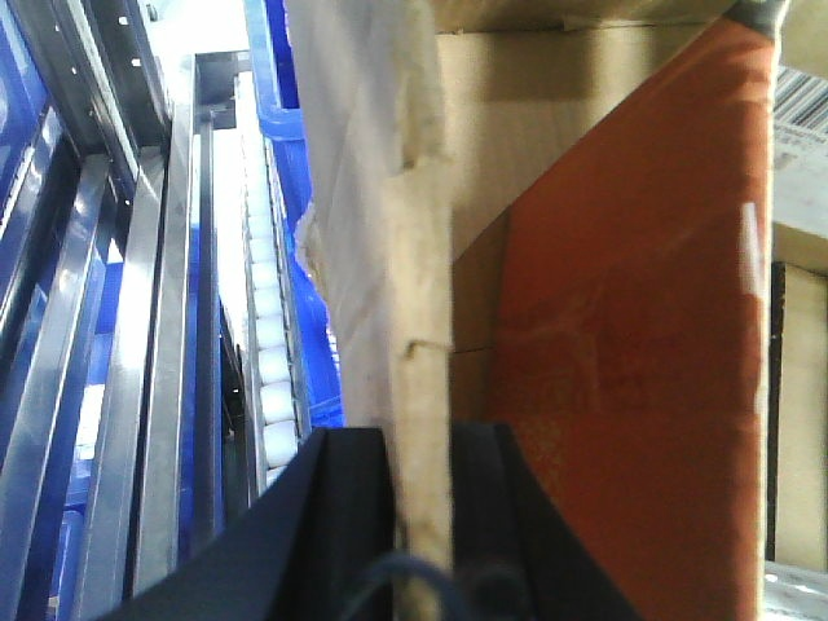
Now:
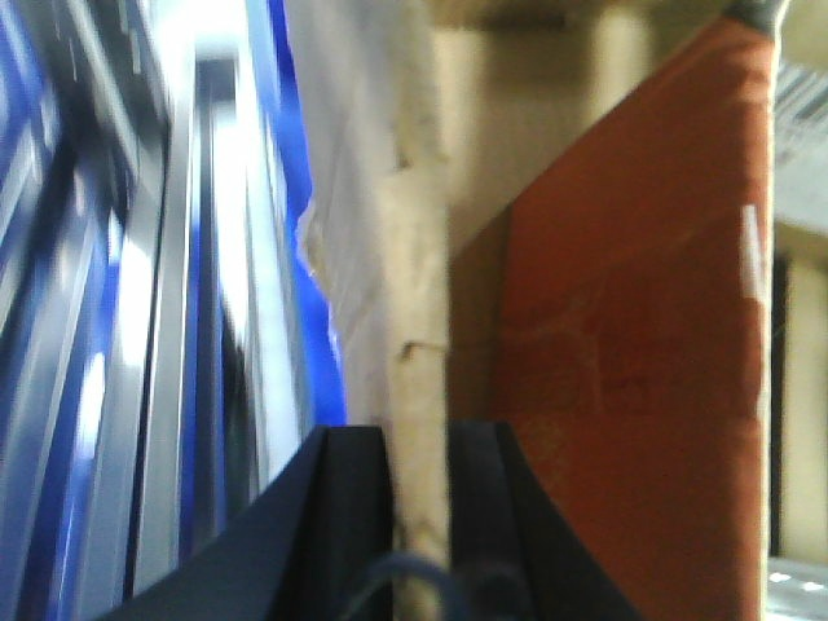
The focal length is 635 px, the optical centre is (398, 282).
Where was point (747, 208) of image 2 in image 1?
[746, 206]
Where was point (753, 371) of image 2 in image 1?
[751, 366]
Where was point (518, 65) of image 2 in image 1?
[517, 69]
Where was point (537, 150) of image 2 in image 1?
[537, 153]
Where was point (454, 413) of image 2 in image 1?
[455, 414]
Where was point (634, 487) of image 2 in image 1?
[636, 484]
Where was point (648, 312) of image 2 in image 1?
[649, 311]
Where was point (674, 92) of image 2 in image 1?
[673, 95]
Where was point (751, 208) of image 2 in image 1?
[750, 206]
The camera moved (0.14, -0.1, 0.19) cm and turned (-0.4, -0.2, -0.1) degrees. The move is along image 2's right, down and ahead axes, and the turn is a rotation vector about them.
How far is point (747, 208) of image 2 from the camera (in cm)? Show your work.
In image 1: (746, 206)
Lens distortion: small
With the camera's turn undone = (746, 206) rotated by (0.4, 0.2, 0.1) degrees = (749, 202)
Shift in y = 202 - 208 = -6 px, too small to triangulate
Depth ≈ 13.0 cm
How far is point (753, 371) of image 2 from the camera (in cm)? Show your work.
In image 1: (751, 366)
Lens distortion: small
With the camera's turn undone = (751, 366) rotated by (0.4, 0.2, 0.1) degrees = (753, 362)
Shift in y = 362 - 371 = -9 px, too small to triangulate
Depth ≈ 12.4 cm
